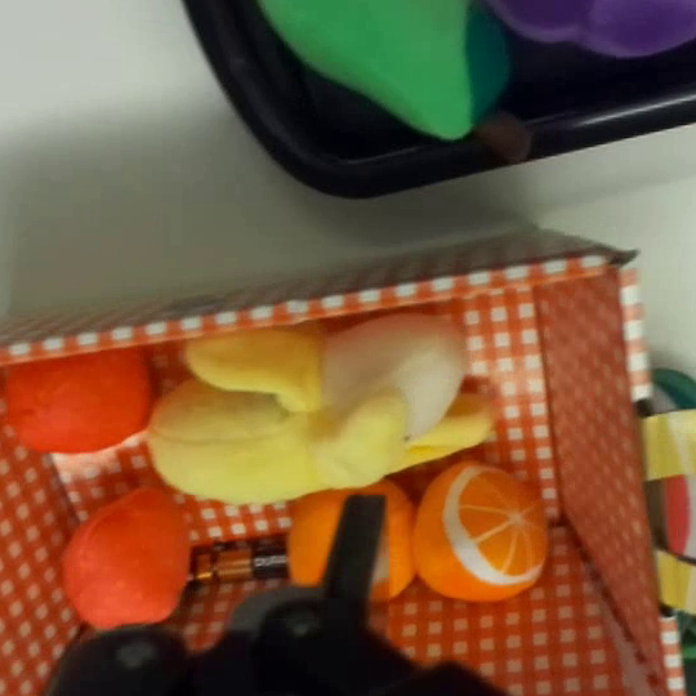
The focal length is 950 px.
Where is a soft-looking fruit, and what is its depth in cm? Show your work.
Pixel: (482, 529)
Edge pixels: (415, 523), (547, 542)
Apparent size = √((547 - 415)² + (542 - 523)²) = 133 px
Physical size ≈ 5.3 cm
Depth = focal length · physical size / apparent size = 950 · 5.3 / 133 = 37.9 cm
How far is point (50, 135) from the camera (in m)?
0.35
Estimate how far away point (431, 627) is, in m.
0.39
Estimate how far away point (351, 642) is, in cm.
11.1
